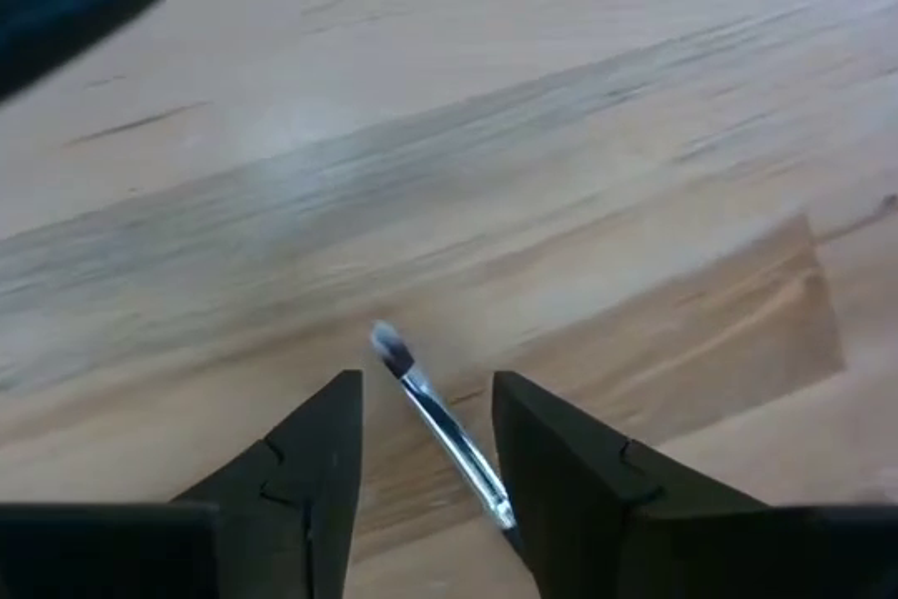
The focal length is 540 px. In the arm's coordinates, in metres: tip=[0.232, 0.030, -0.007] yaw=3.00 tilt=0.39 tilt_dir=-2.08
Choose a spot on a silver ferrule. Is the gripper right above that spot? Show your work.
Silver ferrule: pixel (439, 423)
Going straight down, the gripper lands at: (421, 391)
Gap right in the picture ≈ 0.004 m
Gap up in the picture ≈ -0.007 m
Picture right, in the arm's axes = (cos(yaw), sin(yaw)) = (cos(3.00), sin(3.00)) = (-0.990, 0.141)
Picture up, in the arm's axes = (-sin(yaw), cos(yaw)) = (-0.141, -0.990)
Move = gap right * picture right + gap up * picture up = 0.004 * (-0.990, 0.141) + (-0.007) * (-0.141, -0.990) = (-0.003, 0.007) m
New position = tip + move = (0.232, 0.030) + (-0.003, 0.007) = (0.229, 0.037) m
Length of the move = sqrt((-0.003)^2 + 0.007^2) = 0.008 m
Lined up (within 0.02 m)? 0.008 < 0.02, so yes
